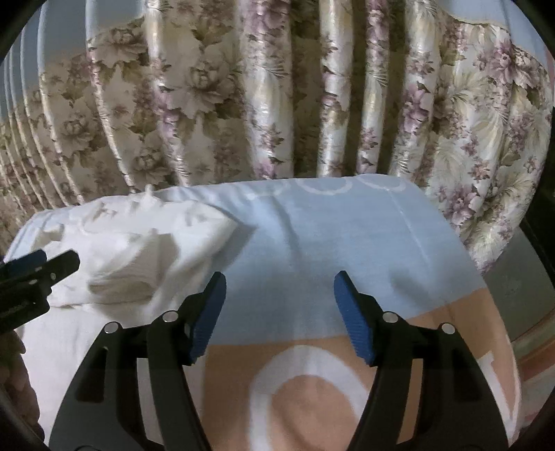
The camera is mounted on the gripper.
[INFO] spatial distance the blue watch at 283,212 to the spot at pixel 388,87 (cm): not in this picture
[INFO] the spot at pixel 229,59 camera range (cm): 37.1
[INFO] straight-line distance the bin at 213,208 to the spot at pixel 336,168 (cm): not in the image
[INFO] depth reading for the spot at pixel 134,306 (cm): 16.6
